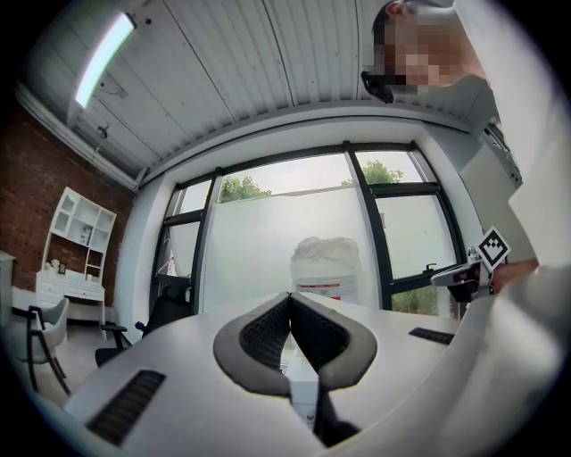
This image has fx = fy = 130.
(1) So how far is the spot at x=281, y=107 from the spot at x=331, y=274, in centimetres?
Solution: Around 172.5 cm.
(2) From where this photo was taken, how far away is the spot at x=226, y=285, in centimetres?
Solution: About 116.2 cm from the camera.
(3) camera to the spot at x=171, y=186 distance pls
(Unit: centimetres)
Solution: Around 176.5 cm.
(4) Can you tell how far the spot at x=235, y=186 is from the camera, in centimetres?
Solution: Around 157.7 cm.
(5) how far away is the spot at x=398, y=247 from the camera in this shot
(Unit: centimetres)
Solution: 89.0 cm.
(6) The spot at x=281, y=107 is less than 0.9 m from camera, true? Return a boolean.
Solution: False
